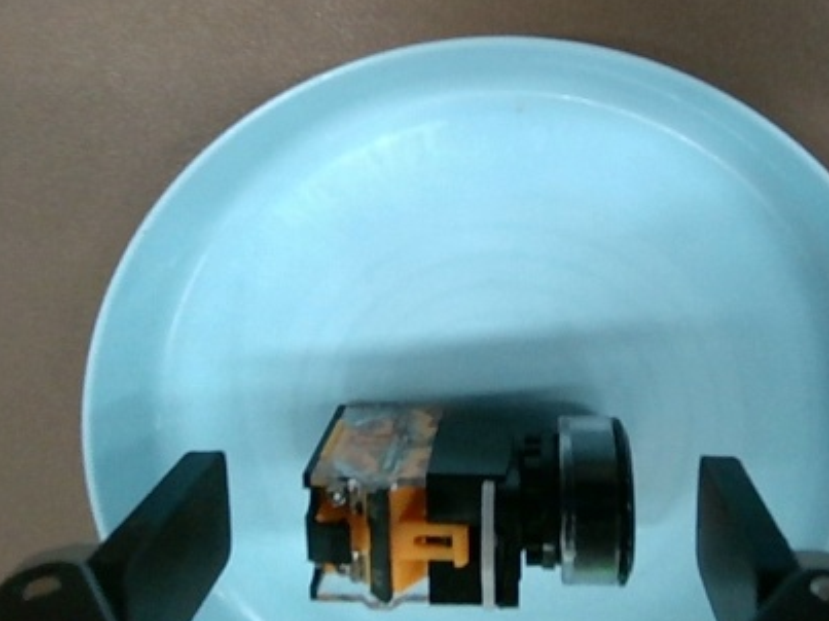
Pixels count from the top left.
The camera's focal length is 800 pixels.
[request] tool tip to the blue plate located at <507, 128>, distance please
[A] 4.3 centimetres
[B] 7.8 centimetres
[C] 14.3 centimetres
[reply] B
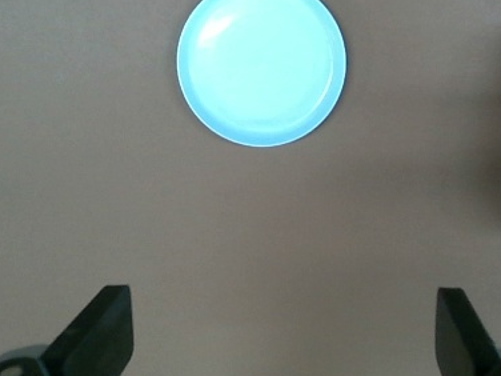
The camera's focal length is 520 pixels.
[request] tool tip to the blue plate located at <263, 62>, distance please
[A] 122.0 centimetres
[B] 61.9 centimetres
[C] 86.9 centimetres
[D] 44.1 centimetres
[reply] D
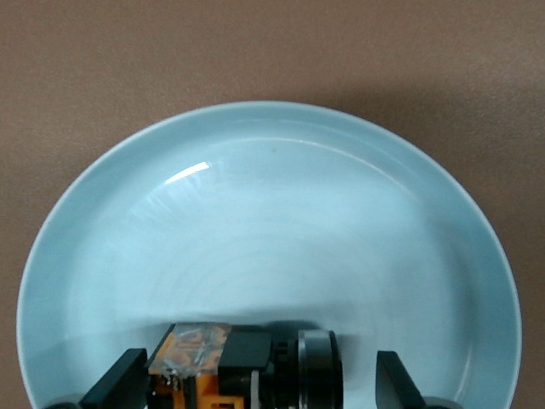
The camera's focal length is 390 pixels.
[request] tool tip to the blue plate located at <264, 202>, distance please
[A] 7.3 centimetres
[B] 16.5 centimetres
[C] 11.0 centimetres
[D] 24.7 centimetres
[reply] A
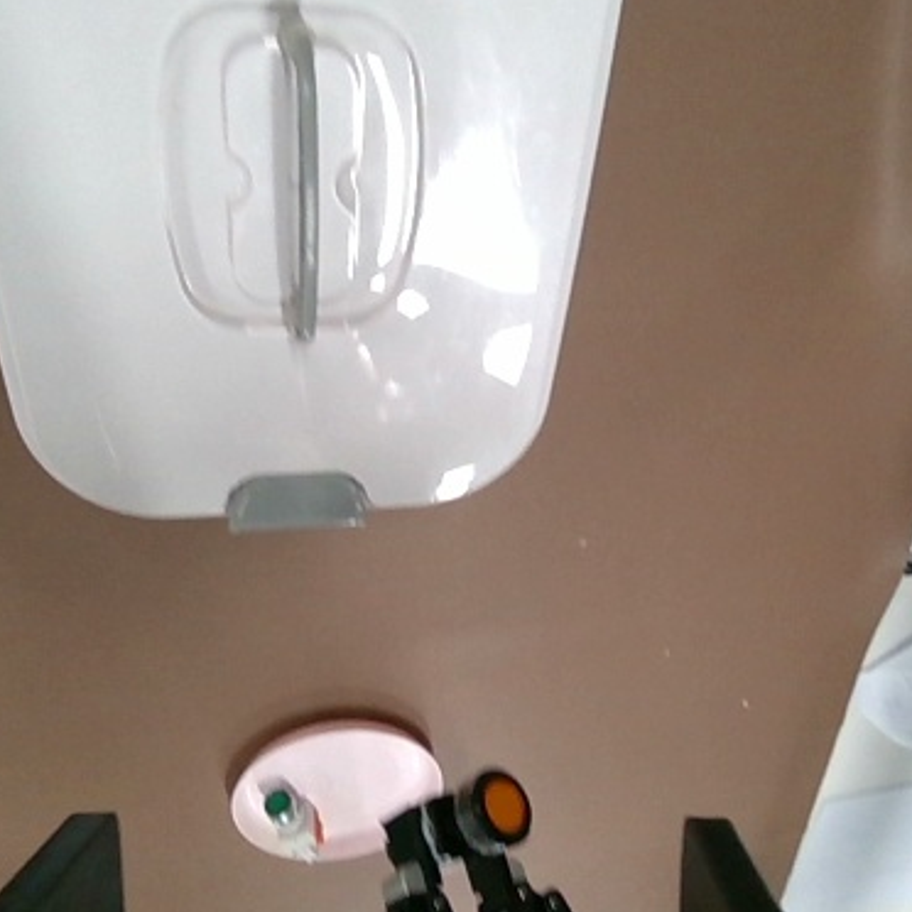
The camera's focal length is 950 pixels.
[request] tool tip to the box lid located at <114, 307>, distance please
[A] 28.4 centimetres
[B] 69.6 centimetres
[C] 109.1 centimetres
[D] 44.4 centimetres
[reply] A
